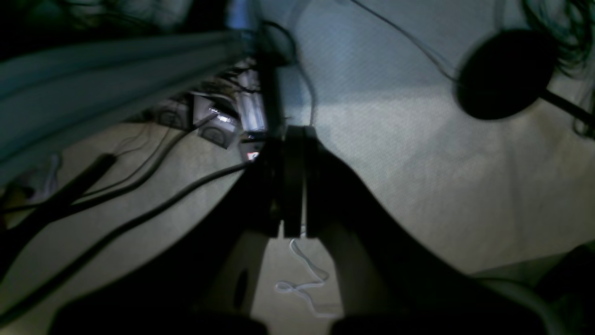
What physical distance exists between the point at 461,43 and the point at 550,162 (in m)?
0.45

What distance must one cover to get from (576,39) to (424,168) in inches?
16.57

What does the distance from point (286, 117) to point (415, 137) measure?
0.35 metres

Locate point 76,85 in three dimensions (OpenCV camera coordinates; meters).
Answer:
(-0.148, -0.055, 0.168)

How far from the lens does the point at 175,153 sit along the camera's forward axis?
2.444 feet

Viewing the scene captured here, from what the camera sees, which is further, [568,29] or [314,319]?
[314,319]

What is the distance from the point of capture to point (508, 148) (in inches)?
26.88

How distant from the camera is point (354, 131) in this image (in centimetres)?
67.9

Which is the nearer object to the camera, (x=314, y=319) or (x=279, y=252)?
(x=279, y=252)

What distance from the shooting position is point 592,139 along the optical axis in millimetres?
658

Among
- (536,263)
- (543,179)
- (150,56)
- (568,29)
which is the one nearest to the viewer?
(150,56)

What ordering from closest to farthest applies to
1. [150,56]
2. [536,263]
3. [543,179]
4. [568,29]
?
[150,56], [568,29], [543,179], [536,263]

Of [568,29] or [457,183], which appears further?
[457,183]

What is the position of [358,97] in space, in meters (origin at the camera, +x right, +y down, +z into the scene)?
(0.150, -0.175, 0.635)

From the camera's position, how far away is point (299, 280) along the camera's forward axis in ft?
3.10

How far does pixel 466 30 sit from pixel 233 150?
2.058ft

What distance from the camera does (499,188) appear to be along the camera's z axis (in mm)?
746

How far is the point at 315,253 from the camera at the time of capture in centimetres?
87.8

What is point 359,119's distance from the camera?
2.174 feet

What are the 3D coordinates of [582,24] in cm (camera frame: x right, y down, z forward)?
(61.2, -30.8, 53.2)

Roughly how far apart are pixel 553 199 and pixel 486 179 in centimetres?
23.7

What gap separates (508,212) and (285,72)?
2.617 ft

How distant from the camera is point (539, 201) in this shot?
764 mm
